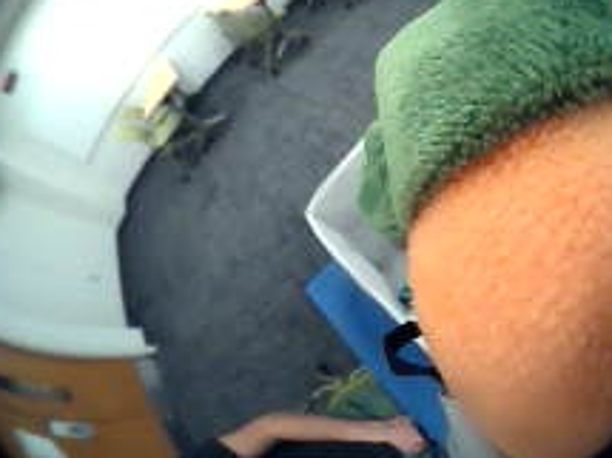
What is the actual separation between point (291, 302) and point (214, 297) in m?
0.58

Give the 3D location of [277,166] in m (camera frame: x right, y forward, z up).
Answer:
(-0.193, 1.475, 0.431)

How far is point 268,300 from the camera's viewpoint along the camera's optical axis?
130.1 cm

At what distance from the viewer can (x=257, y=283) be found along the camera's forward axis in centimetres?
135.2

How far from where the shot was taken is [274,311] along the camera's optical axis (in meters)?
1.27

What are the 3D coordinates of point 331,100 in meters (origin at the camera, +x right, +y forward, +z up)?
(0.205, 1.393, 0.897)

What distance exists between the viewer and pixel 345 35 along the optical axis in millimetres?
1462

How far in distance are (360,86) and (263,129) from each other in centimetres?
81.5

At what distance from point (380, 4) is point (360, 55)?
860 millimetres

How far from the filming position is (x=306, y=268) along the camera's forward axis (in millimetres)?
1253

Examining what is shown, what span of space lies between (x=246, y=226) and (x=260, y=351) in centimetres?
80.1

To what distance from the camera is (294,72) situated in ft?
5.25

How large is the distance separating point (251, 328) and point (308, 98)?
5.409 feet

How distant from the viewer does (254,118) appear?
5.475 ft

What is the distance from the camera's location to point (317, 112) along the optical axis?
4.668ft

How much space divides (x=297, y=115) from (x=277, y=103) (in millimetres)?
269

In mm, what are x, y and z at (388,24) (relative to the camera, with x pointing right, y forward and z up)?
(791, 1307, 1679)

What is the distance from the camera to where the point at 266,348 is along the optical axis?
1236 millimetres
